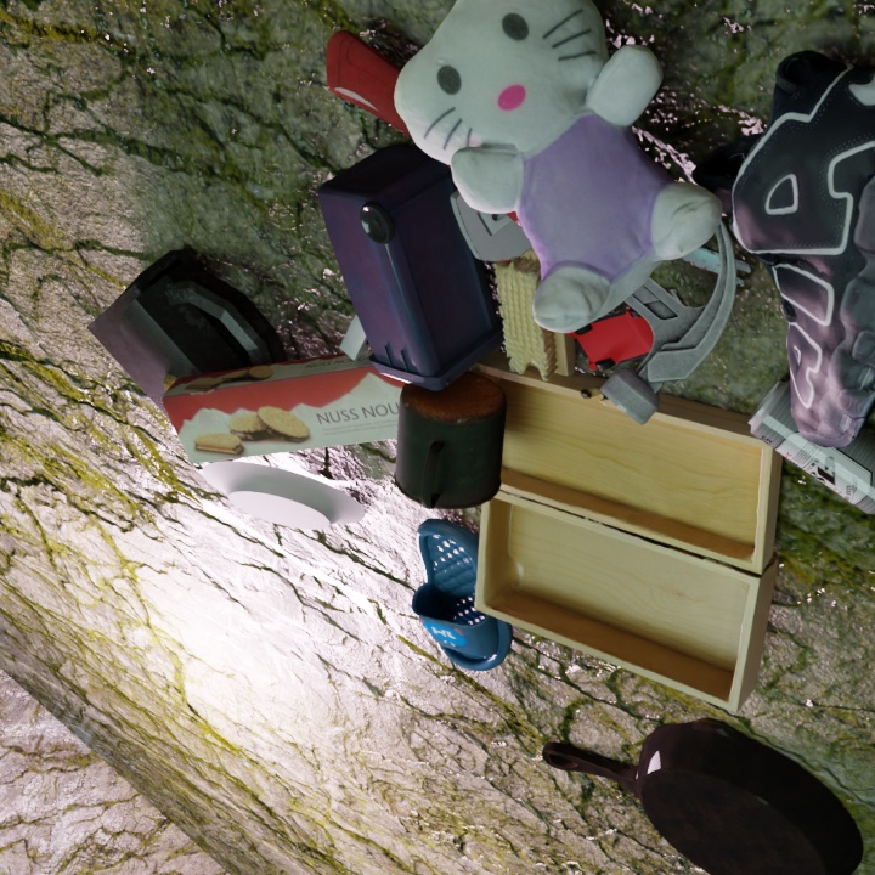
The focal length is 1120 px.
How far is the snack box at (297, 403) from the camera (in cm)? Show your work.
Edges: (167, 415), (404, 384)
Real size across the line of sight: about 20.4 cm
Size in the image = sqrt((404 - 167)^2 + (415 - 384)^2) = 239 px
Distance from the camera = focal length * real size / size in the image = 1120 * 20.4 / 239 = 95.6 cm
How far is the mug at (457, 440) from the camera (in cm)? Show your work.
Edges: (466, 372), (466, 508)
Real size across the line of sight: about 10.3 cm
Size in the image = 508 - 372 = 136 px
Distance from the camera = focal length * real size / size in the image = 1120 * 10.3 / 136 = 84.8 cm
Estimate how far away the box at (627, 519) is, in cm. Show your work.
Edges: (482, 367), (734, 712)
Real size across the line of sight: about 34.1 cm
Size in the image = sqrt((734 - 482)^2 + (712 - 367)^2) = 427 px
Distance from the camera = focal length * real size / size in the image = 1120 * 34.1 / 427 = 89.4 cm
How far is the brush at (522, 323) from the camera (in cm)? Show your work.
Edges: (505, 262), (548, 378)
Real size across the line of sight: about 9.0 cm
Size in the image = sqrt((548 - 505)^2 + (378 - 262)^2) = 124 px
Distance from the camera = focal length * real size / size in the image = 1120 * 9.0 / 124 = 81.3 cm
